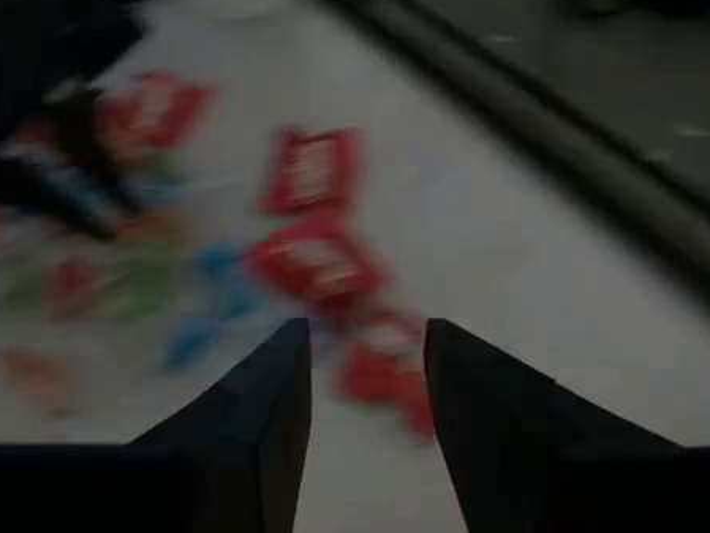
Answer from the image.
Prompt: How wide must the gripper open to fit around the red packet @ x=313, y=174? (in centimeters)
Response: 6.3

Prompt: Depth of the red packet @ x=313, y=174 from the viewer? (in centimeters)
Response: 38.3

